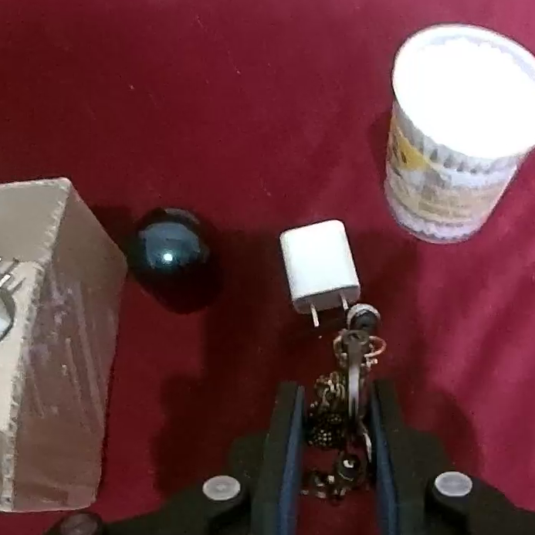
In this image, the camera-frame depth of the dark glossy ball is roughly 7.0 inches.
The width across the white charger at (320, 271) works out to 1.1 inches.
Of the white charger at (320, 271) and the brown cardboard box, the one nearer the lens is the brown cardboard box.
